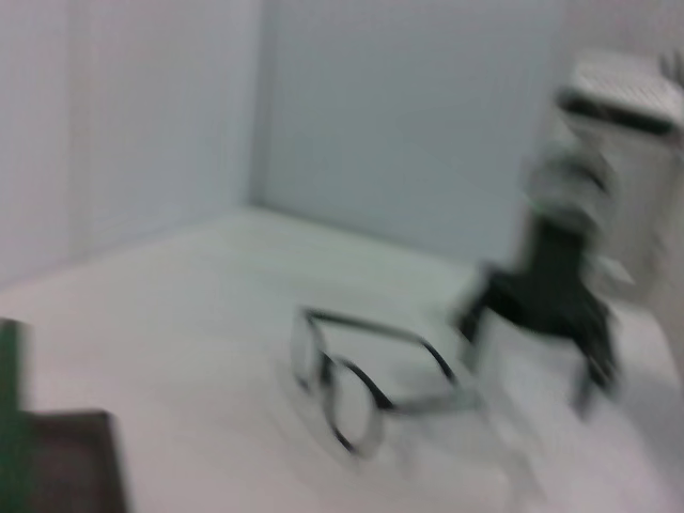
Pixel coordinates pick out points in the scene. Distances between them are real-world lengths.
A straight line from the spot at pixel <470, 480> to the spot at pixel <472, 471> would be 1.1 centimeters long.
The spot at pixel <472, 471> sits 44.8 centimeters from the camera.
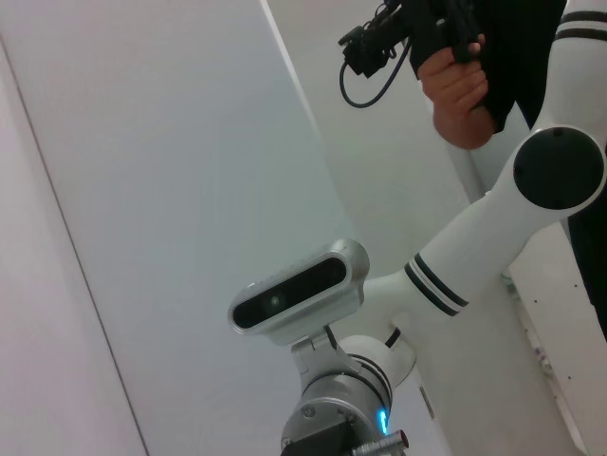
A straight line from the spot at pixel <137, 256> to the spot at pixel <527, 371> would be 144.5 centimeters long.
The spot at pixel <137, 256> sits 85.9 centimeters from the camera.
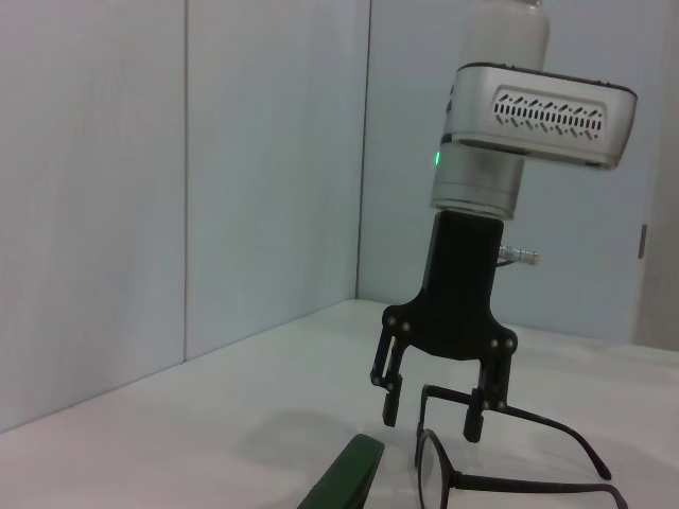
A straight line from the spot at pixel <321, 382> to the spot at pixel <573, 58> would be 52.7 centimeters long.
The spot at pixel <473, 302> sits 40.3 centimeters from the camera.
